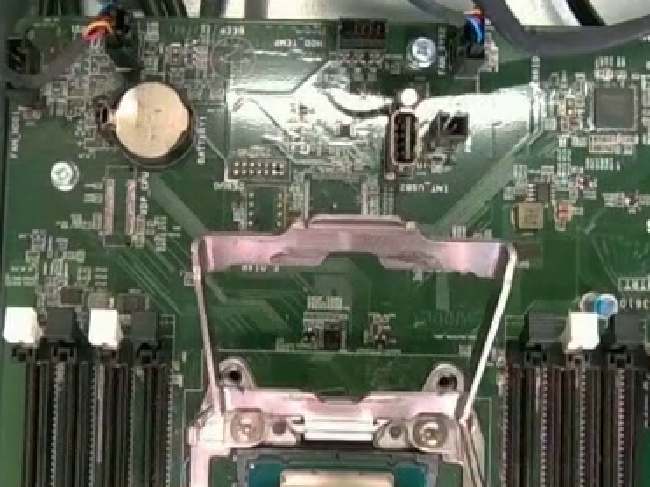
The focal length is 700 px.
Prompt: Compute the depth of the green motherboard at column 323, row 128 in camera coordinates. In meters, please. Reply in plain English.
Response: From where the picture was taken, the green motherboard at column 323, row 128 is about 0.188 m away.

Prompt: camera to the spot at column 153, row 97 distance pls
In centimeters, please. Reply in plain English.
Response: The spot at column 153, row 97 appears at a camera distance of 18.2 cm.

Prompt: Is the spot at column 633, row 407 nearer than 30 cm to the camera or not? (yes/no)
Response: Yes.

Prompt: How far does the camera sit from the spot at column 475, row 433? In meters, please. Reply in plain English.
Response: From the viewpoint of this photo, the spot at column 475, row 433 is 0.177 m away.

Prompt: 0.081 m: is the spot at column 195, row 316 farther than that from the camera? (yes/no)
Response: Yes.

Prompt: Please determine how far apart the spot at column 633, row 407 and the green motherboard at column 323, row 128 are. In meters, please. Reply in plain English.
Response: From the spot at column 633, row 407 to the green motherboard at column 323, row 128 it is 0.107 m.

